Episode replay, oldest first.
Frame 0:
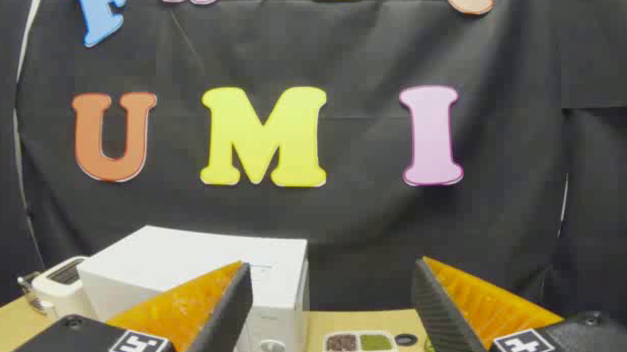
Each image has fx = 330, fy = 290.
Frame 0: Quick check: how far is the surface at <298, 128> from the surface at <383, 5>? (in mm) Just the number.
470

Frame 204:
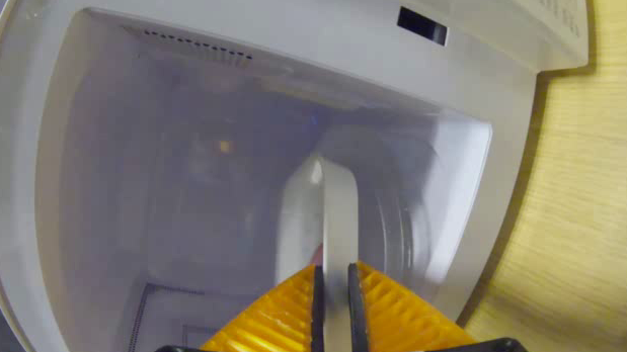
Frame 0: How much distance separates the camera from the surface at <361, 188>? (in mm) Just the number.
850

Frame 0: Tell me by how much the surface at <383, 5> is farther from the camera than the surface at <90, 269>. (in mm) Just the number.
295

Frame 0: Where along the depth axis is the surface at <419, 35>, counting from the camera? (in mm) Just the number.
770

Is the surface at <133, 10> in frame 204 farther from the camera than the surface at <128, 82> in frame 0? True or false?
false

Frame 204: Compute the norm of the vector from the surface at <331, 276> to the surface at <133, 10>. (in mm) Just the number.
139

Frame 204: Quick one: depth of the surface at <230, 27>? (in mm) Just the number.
99

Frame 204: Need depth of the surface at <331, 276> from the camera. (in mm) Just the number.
128

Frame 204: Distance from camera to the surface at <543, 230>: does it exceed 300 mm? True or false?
false

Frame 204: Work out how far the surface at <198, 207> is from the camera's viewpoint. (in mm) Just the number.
311

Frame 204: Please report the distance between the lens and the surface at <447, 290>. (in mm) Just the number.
165

